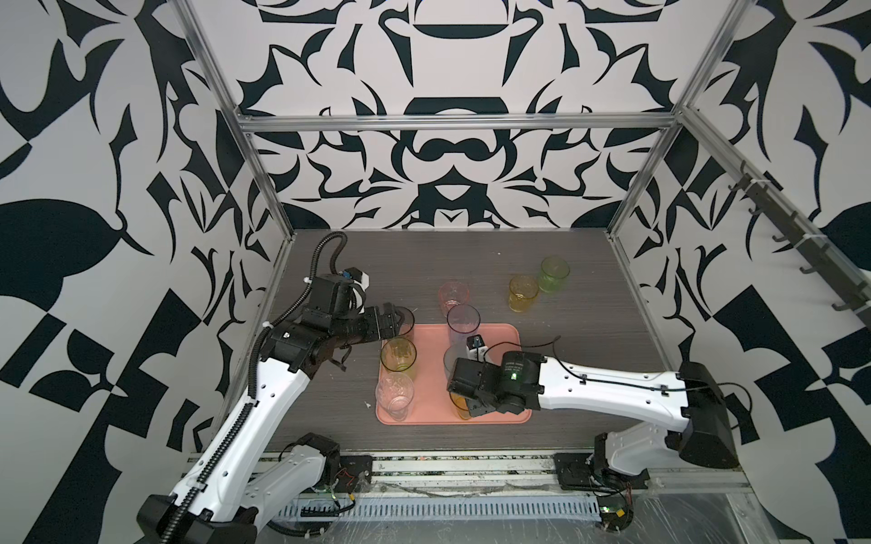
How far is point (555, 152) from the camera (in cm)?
105.8
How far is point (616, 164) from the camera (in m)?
1.09
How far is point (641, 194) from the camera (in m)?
1.13
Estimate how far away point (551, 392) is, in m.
0.48
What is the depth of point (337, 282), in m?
0.55
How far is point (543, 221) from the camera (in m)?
1.27
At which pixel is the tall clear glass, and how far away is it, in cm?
(395, 396), 85.0 cm
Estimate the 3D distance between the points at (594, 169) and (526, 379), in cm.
85.9
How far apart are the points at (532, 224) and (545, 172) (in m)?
0.22
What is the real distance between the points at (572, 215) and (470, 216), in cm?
36.9
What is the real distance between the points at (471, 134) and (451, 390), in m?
0.74
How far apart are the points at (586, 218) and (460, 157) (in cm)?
53.3
